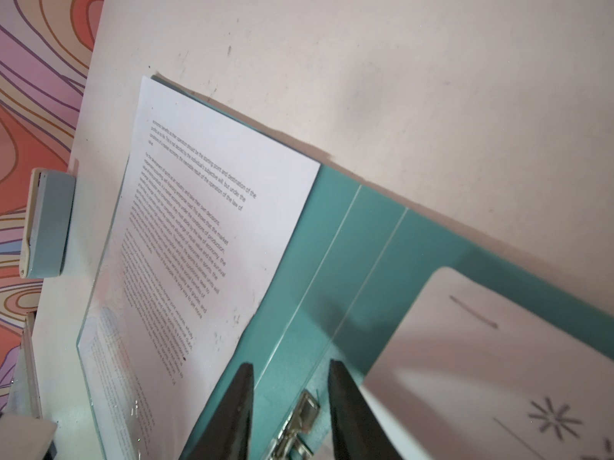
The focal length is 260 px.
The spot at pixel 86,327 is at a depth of 279 mm.
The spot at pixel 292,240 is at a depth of 126 mm.
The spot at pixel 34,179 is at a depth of 348 mm.
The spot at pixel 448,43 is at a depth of 95 mm.
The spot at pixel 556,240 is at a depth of 77 mm.
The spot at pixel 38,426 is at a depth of 100 mm.
